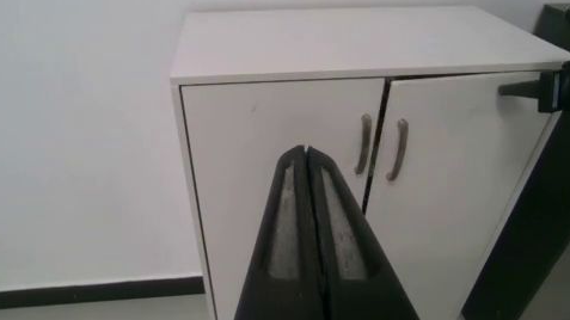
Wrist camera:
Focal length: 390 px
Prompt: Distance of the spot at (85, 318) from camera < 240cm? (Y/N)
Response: Y

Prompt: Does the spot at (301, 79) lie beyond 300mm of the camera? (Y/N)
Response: Y

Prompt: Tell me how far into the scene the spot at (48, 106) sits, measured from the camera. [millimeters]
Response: 806mm

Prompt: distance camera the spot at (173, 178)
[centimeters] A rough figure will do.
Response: 95cm

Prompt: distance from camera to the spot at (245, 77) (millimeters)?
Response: 499mm

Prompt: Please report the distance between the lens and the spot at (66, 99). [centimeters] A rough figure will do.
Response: 80cm

